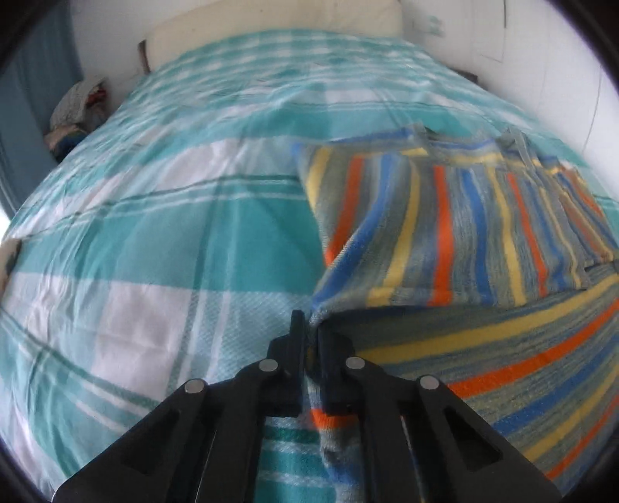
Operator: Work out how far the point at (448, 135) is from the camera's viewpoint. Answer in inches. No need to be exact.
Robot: The point at (448, 135) sits about 8 in away.
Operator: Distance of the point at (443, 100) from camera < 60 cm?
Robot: Yep.
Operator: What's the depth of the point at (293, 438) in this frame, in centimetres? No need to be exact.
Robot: I'd estimate 8 cm.
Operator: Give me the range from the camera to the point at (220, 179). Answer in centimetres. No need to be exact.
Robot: Estimated at 19 cm.
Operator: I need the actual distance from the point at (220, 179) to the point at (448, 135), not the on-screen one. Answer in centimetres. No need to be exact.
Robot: I get 24 cm.
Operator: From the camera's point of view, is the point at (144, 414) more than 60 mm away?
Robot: Yep.
